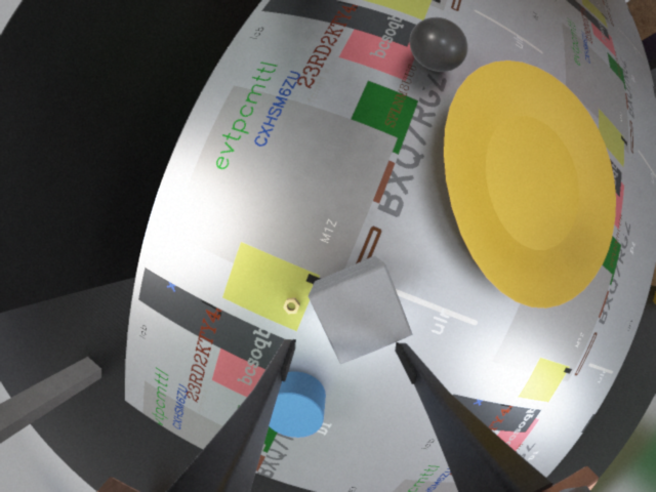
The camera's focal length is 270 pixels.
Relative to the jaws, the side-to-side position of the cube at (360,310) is 0.7 cm right.
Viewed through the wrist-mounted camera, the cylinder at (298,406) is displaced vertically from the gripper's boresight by 5.4 cm down.
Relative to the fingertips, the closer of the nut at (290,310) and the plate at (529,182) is the nut.
